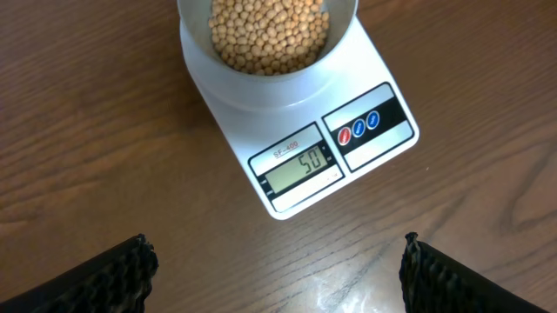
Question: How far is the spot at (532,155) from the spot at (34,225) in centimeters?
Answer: 46.8 cm

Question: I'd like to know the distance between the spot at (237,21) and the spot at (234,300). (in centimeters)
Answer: 23.7 cm

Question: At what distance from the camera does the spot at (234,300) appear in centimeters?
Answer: 25.3 cm

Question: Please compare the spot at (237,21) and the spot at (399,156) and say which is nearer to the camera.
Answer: the spot at (237,21)

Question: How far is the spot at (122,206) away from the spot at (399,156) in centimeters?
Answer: 26.0 cm

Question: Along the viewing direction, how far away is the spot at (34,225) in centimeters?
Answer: 25.5 cm

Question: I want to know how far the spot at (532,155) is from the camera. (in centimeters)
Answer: 26.5 cm

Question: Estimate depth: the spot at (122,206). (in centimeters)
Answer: 25.7 cm

